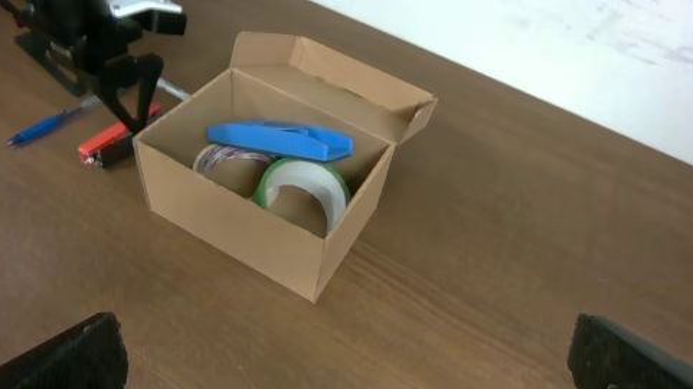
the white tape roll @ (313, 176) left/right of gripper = Left.
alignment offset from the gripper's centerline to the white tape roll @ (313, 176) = 4.0 centimetres left, 12.9 centimetres down.
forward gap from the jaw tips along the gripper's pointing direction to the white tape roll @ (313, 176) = 34.2 centimetres.
